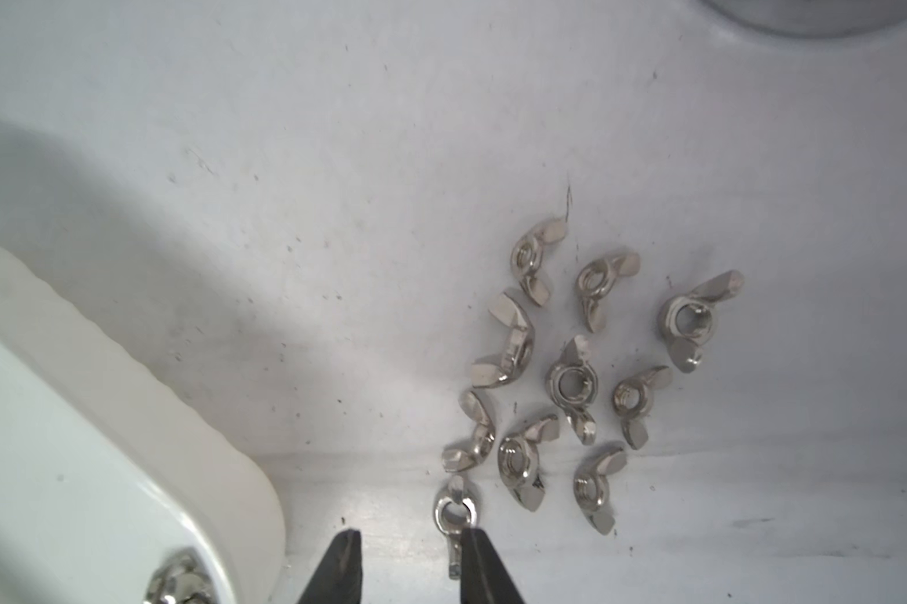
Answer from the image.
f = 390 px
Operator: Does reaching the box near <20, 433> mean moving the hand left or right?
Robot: Left
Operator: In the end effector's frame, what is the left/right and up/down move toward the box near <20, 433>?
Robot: 187 mm left and 35 mm down
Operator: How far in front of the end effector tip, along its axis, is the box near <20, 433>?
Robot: 80 mm
